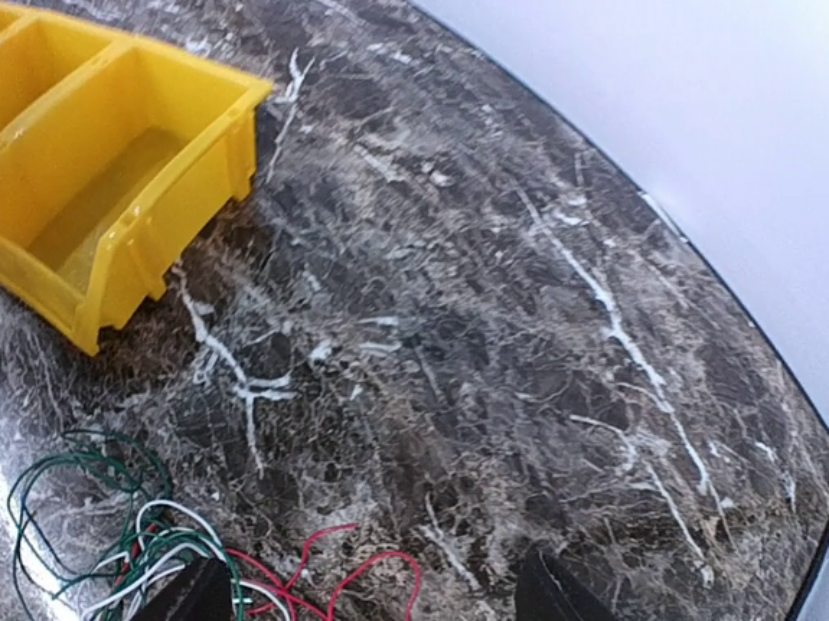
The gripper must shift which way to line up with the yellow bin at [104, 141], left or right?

left

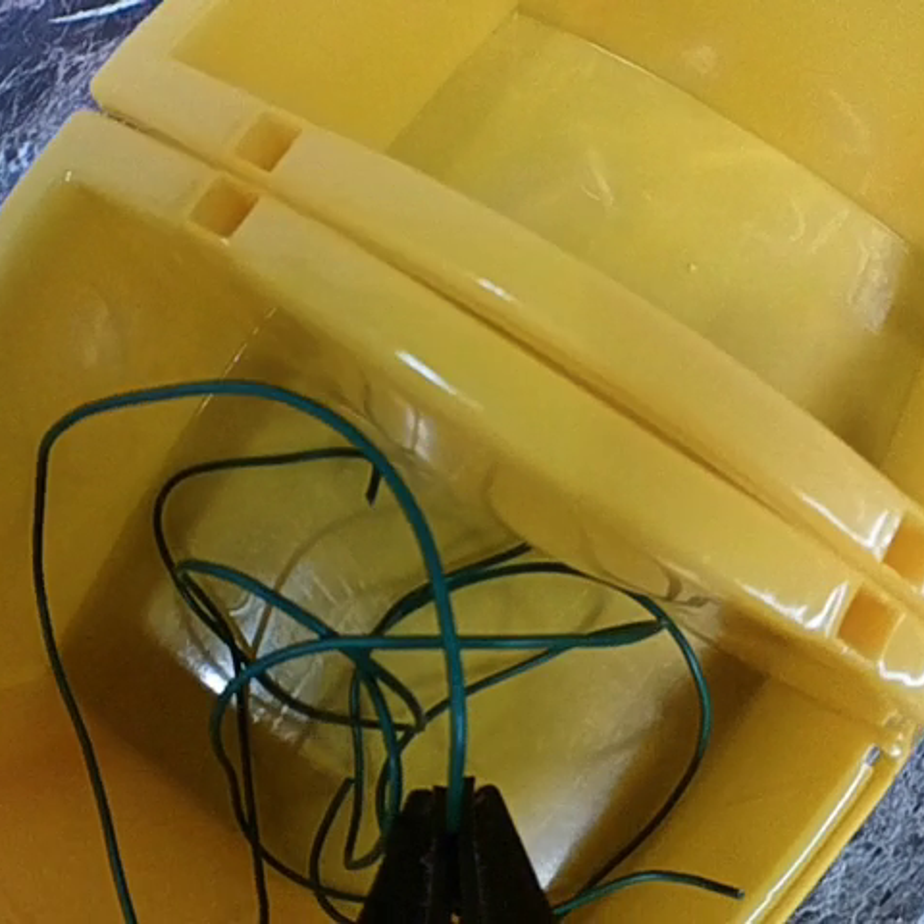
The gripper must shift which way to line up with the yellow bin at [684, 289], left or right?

right

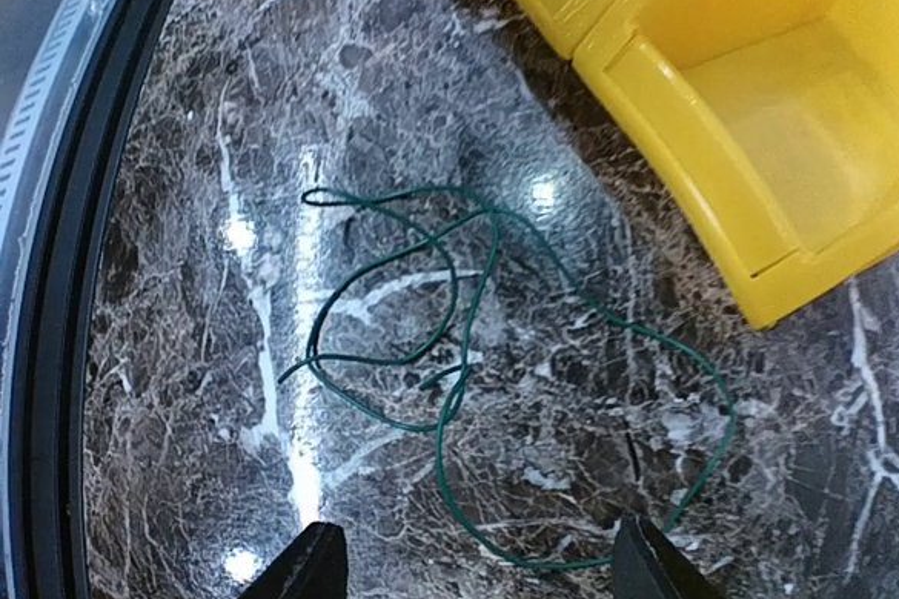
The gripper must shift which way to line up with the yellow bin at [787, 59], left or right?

right

